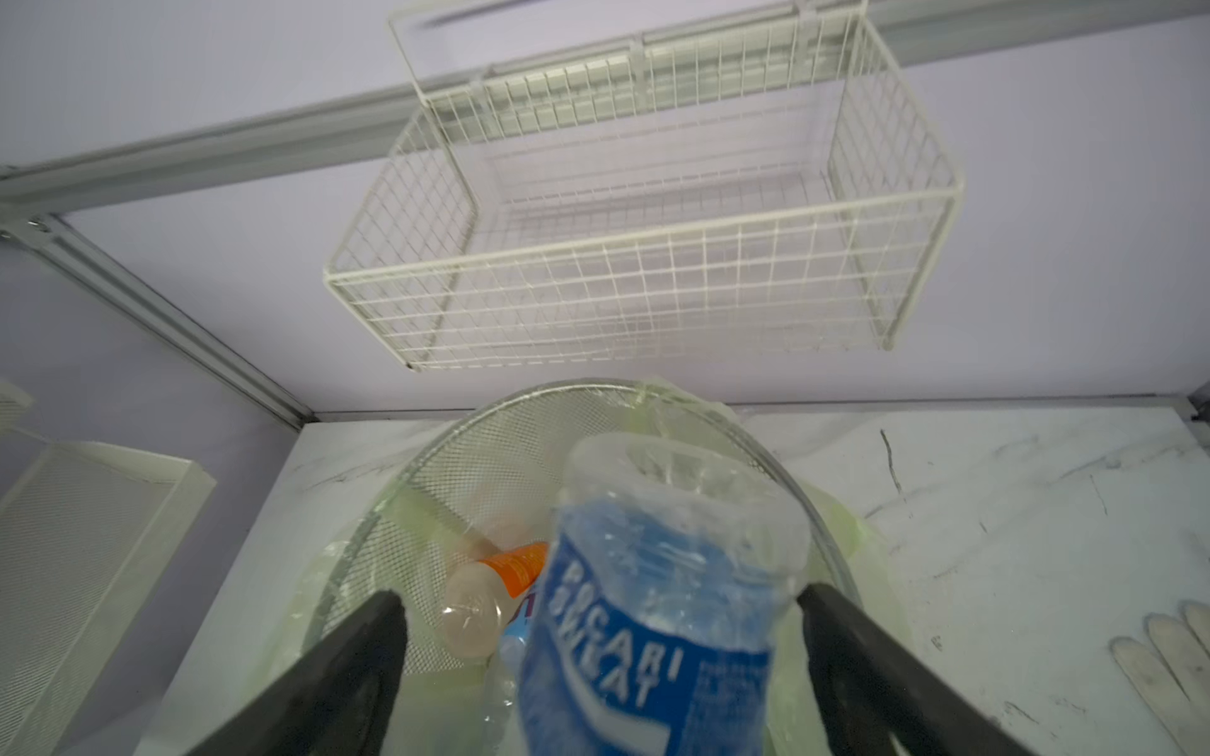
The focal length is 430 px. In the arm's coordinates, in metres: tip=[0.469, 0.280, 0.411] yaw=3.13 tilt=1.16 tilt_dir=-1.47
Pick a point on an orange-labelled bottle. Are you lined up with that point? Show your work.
Orange-labelled bottle: at (517, 566)
Where the gripper would land if lowered straight down: (697, 700)
Offset right in the image ≈ -0.107 m
Offset up in the image ≈ 0.068 m
Image right, in the arm's axes = (cos(yaw), sin(yaw)) = (cos(3.13), sin(3.13)) = (-1.000, 0.012)
Image up, in the arm's axes = (-sin(yaw), cos(yaw)) = (-0.012, -1.000)
Move = offset right * image right + offset up * image up = -0.107 * (-1.000, 0.012) + 0.068 * (-0.012, -1.000) = (0.106, -0.069) m
Target = tip + move = (0.469, 0.280) + (0.106, -0.069) = (0.575, 0.211) m
Distance to move = sqrt(0.106^2 + (-0.069)^2) = 0.126 m
Lined up (within 0.02 m)? 0.126 >= 0.02, so no
